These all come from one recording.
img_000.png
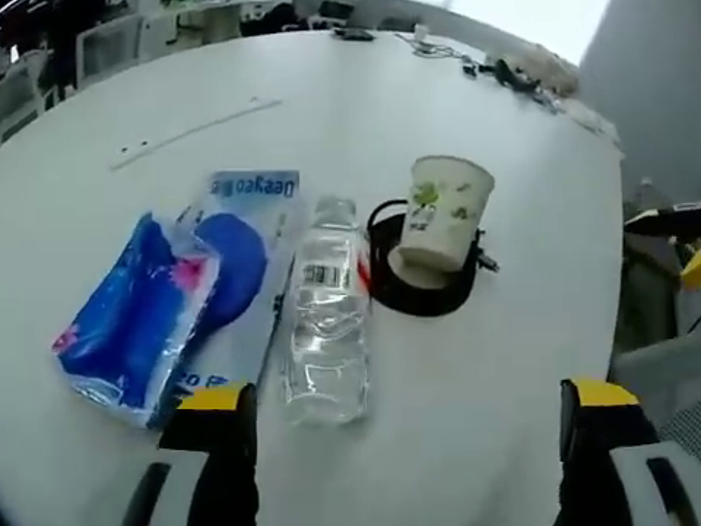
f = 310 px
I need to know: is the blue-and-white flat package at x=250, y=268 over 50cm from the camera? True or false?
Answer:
false
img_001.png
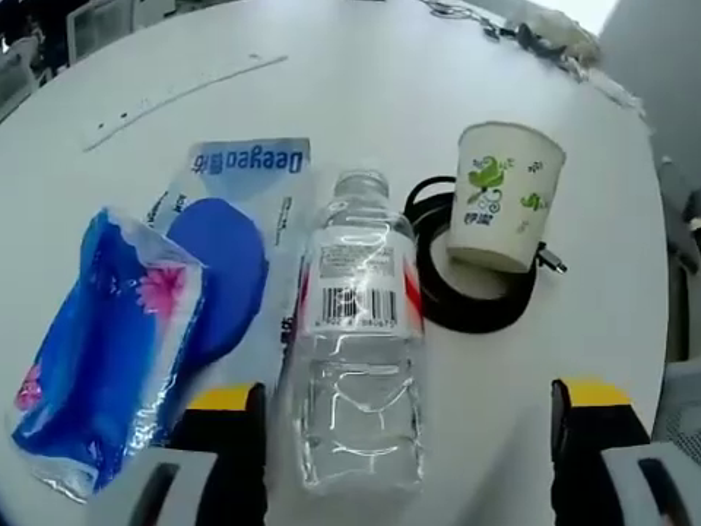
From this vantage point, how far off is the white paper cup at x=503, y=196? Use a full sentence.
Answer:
The distance from the camera to the white paper cup at x=503, y=196 is 15.2cm.
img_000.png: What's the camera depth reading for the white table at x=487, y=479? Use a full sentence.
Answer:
The camera is separated from the white table at x=487, y=479 by 15.4cm.
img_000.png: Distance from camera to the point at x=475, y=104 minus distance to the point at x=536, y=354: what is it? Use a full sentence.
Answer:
The depth gap between the point at x=536, y=354 and the farther point at x=475, y=104 is 38.1cm.
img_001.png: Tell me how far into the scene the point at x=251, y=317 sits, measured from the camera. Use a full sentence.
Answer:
The z-distance from the camera to the point at x=251, y=317 is 15.4cm.
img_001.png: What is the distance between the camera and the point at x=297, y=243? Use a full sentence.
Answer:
From where the picture was taken, the point at x=297, y=243 is about 18.2cm away.
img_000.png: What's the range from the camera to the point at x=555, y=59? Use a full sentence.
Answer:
The estimated depth of the point at x=555, y=59 from the camera is 98.8cm.
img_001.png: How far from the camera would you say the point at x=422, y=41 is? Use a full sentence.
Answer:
The point at x=422, y=41 is at a depth of 48.2cm.
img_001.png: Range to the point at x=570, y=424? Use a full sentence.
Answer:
The point at x=570, y=424 appears at a camera distance of 6.5cm.
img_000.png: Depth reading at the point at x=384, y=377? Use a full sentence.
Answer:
Looking through the camera, the point at x=384, y=377 is about 20.1cm away.
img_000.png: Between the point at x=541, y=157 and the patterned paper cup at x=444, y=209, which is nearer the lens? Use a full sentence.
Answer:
When the patterned paper cup at x=444, y=209 and the point at x=541, y=157 are compared by distance to the camera, the closer is the patterned paper cup at x=444, y=209.
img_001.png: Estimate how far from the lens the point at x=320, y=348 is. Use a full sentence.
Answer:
Judging by eye, the point at x=320, y=348 is 11.7cm from the camera.
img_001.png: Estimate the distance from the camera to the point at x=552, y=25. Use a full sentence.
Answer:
The camera is separated from the point at x=552, y=25 by 82.1cm.
